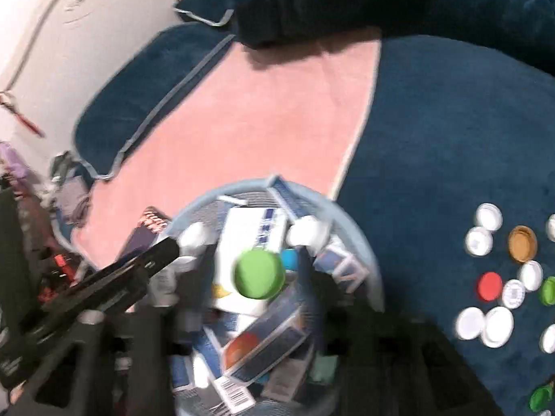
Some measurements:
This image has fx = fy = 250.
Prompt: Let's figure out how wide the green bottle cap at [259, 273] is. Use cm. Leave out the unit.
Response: 2.5

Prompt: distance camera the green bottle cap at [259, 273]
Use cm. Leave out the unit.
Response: 11.2

